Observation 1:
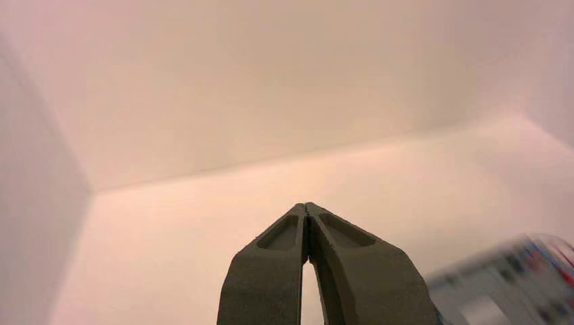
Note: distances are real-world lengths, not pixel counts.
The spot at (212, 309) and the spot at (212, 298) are 0.018 metres apart.
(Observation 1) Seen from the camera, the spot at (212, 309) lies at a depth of 0.455 metres.
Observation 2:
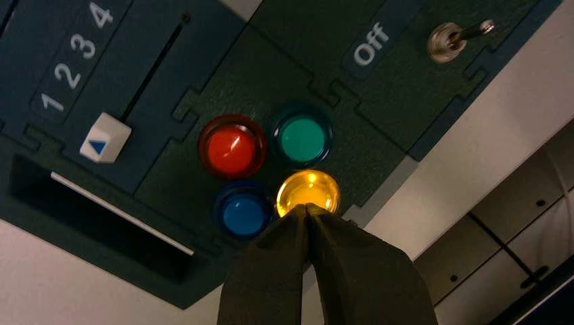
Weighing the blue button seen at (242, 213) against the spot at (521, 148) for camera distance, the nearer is the blue button seen at (242, 213).
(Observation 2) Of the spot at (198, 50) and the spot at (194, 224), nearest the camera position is the spot at (198, 50).
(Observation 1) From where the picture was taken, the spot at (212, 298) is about 0.468 metres away.
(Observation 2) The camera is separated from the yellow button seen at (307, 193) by 0.148 metres.
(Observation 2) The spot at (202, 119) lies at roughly 0.141 metres from the camera.
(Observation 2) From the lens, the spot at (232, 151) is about 0.137 metres away.
